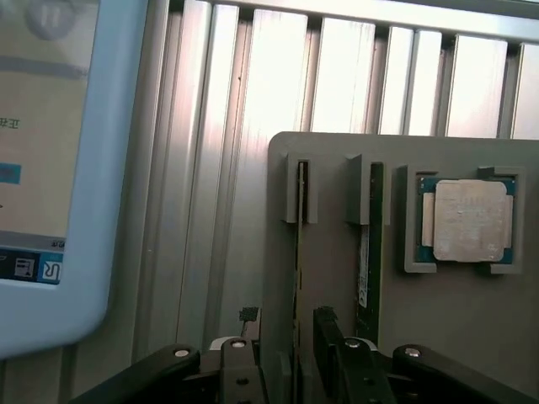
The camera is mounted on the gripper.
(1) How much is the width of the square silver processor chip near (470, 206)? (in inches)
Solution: 1.5
